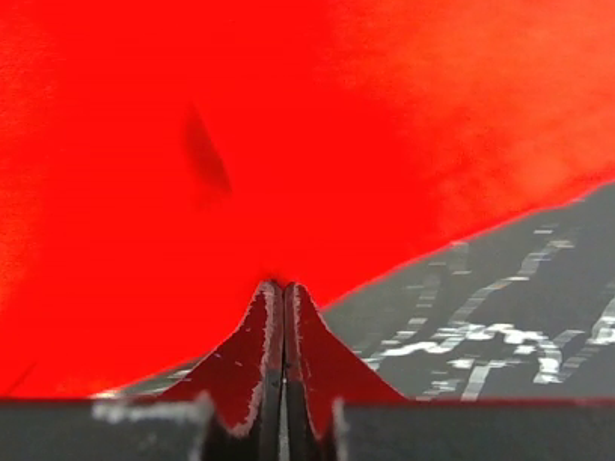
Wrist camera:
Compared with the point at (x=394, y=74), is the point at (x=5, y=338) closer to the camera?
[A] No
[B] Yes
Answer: B
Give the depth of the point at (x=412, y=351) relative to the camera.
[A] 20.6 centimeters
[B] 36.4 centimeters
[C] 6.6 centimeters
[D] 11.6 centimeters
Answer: A
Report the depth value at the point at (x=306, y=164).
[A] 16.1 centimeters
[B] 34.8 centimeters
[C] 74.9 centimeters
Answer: A
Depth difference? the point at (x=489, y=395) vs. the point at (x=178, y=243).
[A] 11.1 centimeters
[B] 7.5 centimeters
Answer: B
